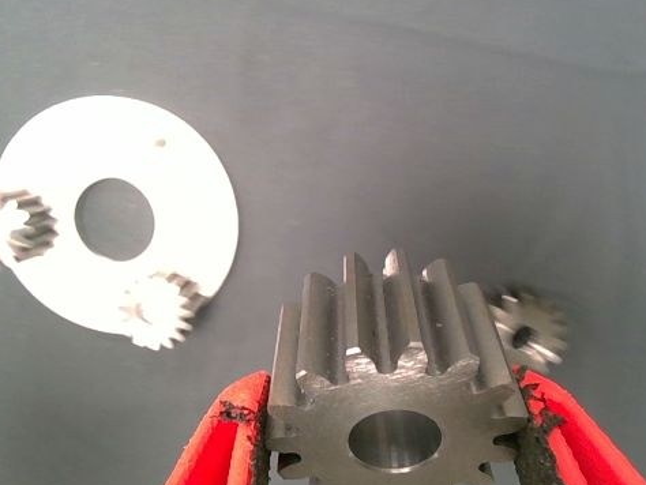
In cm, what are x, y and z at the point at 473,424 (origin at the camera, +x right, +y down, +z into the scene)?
(2.3, 2.8, 8.0)

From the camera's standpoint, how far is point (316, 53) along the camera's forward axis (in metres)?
0.290

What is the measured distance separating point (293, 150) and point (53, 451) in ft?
0.802

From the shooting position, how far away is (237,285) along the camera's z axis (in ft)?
1.024

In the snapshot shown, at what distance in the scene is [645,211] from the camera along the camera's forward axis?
1.000 ft

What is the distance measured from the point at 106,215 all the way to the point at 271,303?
0.107 metres

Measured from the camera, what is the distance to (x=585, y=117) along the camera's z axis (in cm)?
29.7

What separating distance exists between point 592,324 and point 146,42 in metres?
0.308

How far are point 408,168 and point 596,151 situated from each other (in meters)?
0.112

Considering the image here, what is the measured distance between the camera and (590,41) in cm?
28.8

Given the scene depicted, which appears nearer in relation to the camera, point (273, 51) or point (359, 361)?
point (359, 361)

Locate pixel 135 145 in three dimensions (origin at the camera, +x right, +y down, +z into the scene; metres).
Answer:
(-0.103, -0.054, 0.292)

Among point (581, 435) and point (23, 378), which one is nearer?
point (581, 435)

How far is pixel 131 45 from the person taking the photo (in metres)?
0.287

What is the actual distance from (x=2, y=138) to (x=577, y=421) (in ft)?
1.049

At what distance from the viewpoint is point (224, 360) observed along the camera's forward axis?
321 mm

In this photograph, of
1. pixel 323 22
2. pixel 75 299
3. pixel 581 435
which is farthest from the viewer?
pixel 75 299

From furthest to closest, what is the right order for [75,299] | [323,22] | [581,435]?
[75,299] > [323,22] > [581,435]

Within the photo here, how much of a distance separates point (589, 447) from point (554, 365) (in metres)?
0.275

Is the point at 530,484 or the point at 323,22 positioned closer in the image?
the point at 530,484

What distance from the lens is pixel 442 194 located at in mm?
303

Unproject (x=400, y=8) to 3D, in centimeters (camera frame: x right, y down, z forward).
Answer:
(4.3, -13.0, 28.8)

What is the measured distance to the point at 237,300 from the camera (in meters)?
0.314
